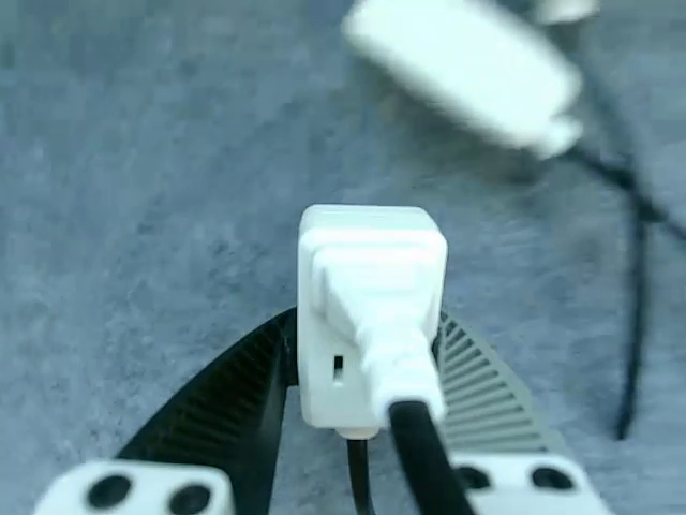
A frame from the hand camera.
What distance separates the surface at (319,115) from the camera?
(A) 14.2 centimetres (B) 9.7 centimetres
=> (A) 14.2 centimetres
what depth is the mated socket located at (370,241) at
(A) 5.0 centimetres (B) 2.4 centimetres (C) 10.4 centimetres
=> (C) 10.4 centimetres
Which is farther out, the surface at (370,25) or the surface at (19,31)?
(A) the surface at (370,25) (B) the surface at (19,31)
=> (B) the surface at (19,31)
